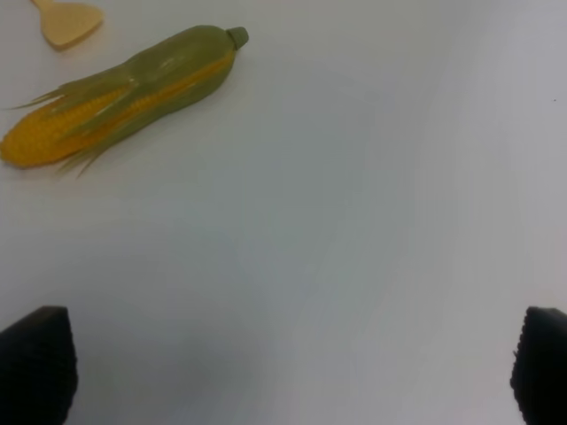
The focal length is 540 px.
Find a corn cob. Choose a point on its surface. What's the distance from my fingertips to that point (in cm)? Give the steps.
Where the fingertips would meet: pixel (296, 347), depth ≈ 12.0 cm
Corn cob: pixel (120, 93), depth ≈ 39.6 cm
Forward = object depth − fingertip depth = 39.6 − 12.0 = 27.6 cm
Right of the fingertips ≈ -12.3 cm
Down from the fingertips ≈ -11.7 cm
Distance = √(forward² + right² + down²) = √(27.6² + (-12.3)² + (-11.7)²) = 32.4 cm
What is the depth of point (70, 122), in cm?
38.8
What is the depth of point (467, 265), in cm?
38.2
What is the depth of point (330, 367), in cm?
34.8
